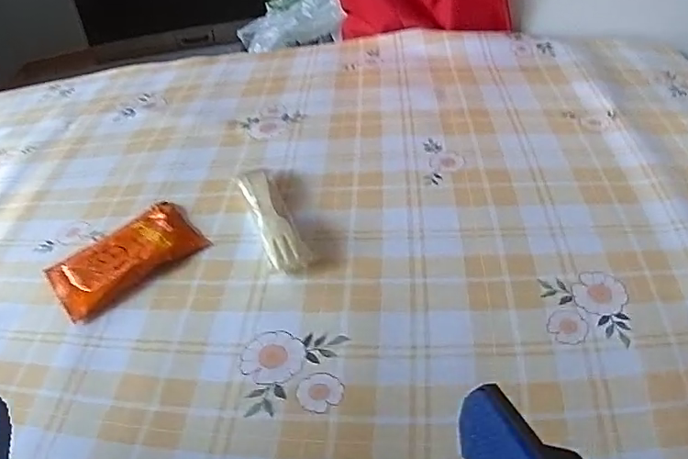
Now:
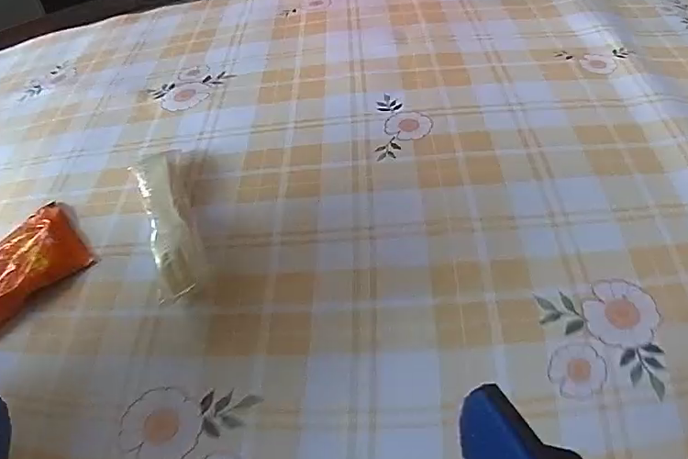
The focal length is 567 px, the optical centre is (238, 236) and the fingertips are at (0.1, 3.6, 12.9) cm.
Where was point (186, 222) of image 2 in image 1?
[286, 220]
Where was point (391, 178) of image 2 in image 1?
[435, 198]
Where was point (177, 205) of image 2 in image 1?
[276, 208]
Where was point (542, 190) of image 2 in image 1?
[545, 211]
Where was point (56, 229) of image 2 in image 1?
[172, 220]
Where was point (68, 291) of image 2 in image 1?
[186, 266]
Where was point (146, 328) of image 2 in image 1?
[255, 292]
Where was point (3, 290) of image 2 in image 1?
[132, 263]
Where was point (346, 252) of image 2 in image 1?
[403, 246]
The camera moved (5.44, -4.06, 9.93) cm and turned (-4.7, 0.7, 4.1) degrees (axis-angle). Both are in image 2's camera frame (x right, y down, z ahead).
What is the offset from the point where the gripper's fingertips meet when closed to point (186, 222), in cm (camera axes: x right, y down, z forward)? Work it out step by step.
In image 1: (286, 220)
Lens distortion: small
With the camera's turn undone = (286, 220) rotated by (4.7, -0.7, -4.1) degrees = (276, 170)
Parallax in x = 276 − 186 = 90 px
Pixels from centre = 276 − 238 = 38 px
Depth = (focal length × move right − pixels from centre × move ahead) / parallax = (567 × 5.44 − 38 × 9.93) / 90 = (3084.48 − 377.34) / 90 = 2707.14 / 90 = 30.1 cm
Right of the camera = (x − centre x) × depth / focal length = (186 − 238) × 30.1 / 567 = -2.8 cm
Down from the camera = (y − centre y) × depth / focal length = (222 − 236) × 30.1 / 567 = -0.7 cm
Offset = (right, down, depth) − fingertips = (-2.8, -0.7, 30.1) − (0.1, 3.6, 12.9) = (-2.9, -4.3, 17.2) cm
If I closed now, would that point be between the fingertips? no
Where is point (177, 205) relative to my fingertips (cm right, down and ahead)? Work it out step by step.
In image 1: (276, 208)
Lens distortion: small
With the camera's turn undone = (276, 208) rotated by (4.7, -0.7, -4.1) degrees = (266, 159)
Parallax in x = 266 − 177 = 89 px
Pixels from centre = 266 − 238 = 28 px
Depth = (focal length × move right − pixels from centre × move ahead) / parallax = (567 × 5.44 − 28 × 9.93) / 89 = (3084.48 − 278.04) / 89 = 2806.44 / 89 = 31.5 cm
Right of the camera = (x − centre x) × depth / focal length = (177 − 238) × 31.5 / 567 = -3.4 cm
Down from the camera = (y − centre y) × depth / focal length = (205 − 236) × 31.5 / 567 = -1.7 cm
Offset = (right, down, depth) − fingertips = (-3.4, -1.7, 31.5) − (0.1, 3.6, 12.9) = (-3.5, -5.3, 18.6) cm
If I closed now, would that point be between the fingertips? no
